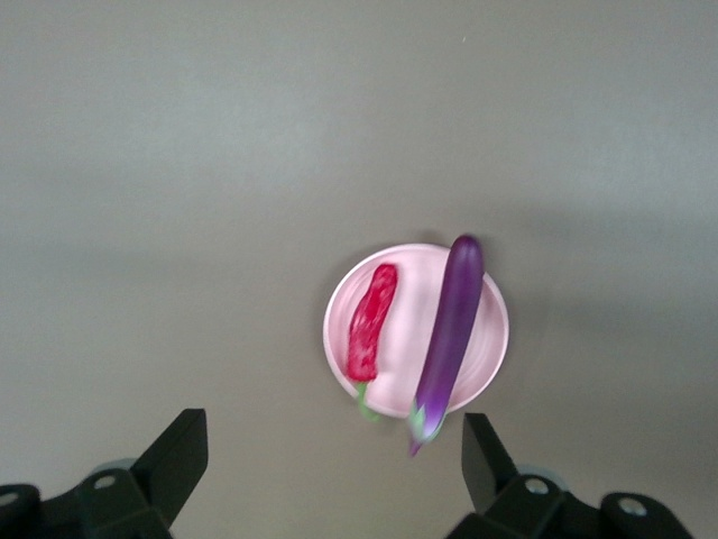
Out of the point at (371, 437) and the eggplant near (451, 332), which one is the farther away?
The point at (371, 437)
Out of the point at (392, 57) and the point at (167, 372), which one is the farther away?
The point at (167, 372)
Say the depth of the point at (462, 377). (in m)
0.487 m
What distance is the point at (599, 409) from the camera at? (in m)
0.501 m
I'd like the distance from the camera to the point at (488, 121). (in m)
0.442 m
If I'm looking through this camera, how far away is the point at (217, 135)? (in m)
0.468 m
